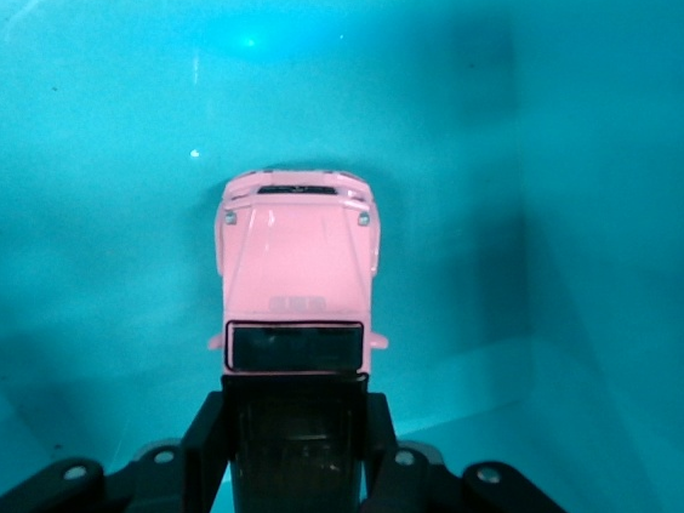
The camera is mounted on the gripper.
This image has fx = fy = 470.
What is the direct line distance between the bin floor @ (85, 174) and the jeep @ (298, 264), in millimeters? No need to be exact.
76mm
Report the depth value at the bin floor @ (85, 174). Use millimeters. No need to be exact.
150mm
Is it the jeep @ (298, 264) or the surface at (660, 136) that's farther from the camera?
the jeep @ (298, 264)
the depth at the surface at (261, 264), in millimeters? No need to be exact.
147mm
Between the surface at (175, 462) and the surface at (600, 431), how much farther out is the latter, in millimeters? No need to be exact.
61mm
